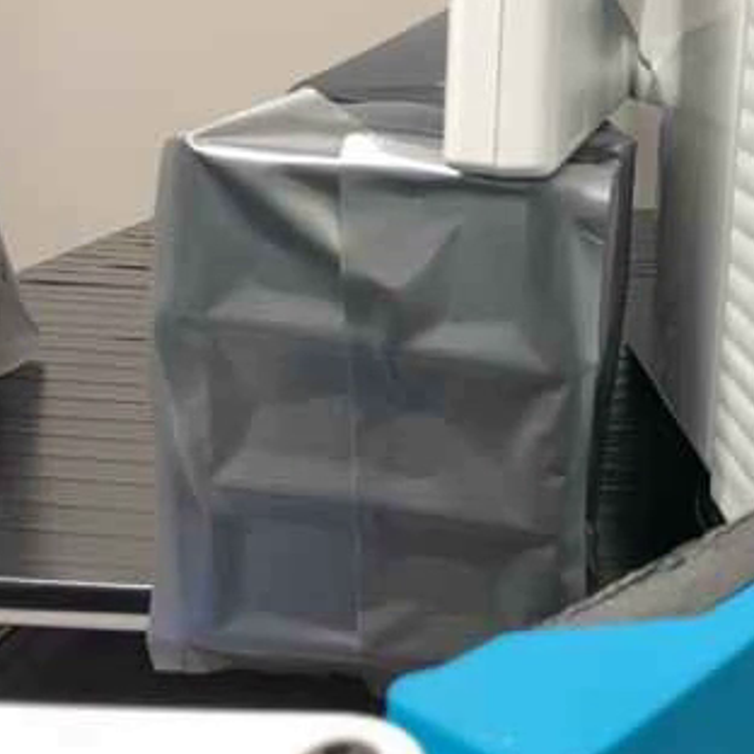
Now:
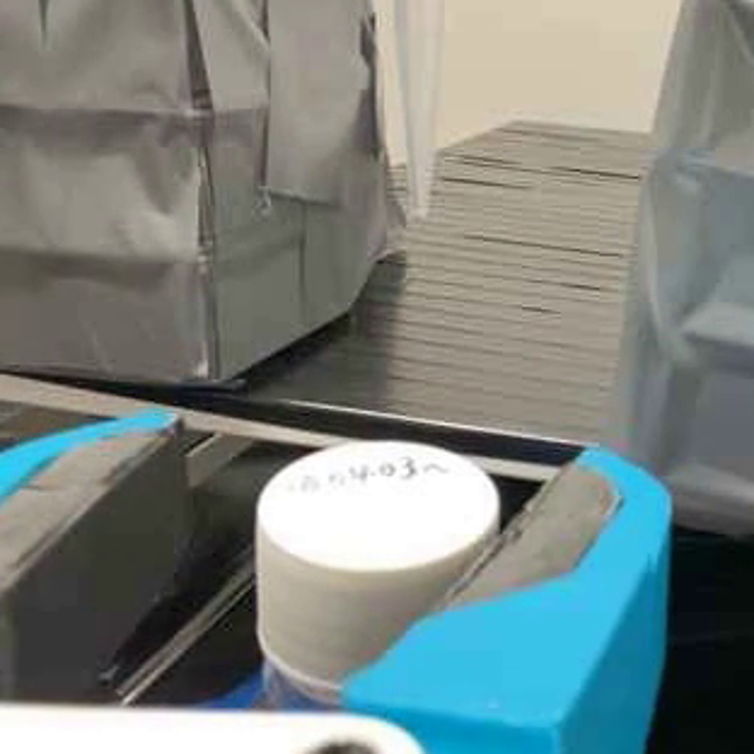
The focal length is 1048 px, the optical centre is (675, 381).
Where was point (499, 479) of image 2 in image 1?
[79, 631]
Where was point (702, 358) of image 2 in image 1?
[240, 508]
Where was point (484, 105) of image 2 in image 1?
hidden
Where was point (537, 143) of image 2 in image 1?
hidden
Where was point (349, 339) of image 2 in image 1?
out of view
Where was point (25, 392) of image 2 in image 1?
out of view
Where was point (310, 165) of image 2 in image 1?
out of view
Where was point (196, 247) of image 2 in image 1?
out of view
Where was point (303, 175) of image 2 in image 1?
out of view
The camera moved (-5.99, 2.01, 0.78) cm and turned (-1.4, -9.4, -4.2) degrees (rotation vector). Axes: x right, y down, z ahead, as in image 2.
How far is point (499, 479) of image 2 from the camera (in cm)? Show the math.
In image 1: (79, 631)
Lens distortion: too large to triangulate
Depth ≈ 28.2 cm
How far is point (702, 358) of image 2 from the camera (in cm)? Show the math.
In image 1: (240, 508)
Lens distortion: small
Without the rotation = (240, 508) rotated by (1.4, 9.4, 4.2) degrees = (424, 452)
Shift in x = 424 − 702 = -278 px
Pixels from centre = 424 − 675 = -251 px
Depth = (focal length × move right − pixels from centre × move ahead) ÷ shift = (1048 × (-5.99) − (-251) × 0.78) ÷ (-278) = (-6277.52 − (-195.78)) ÷ (-278) = -6081.74 ÷ (-278) = 21.9 cm
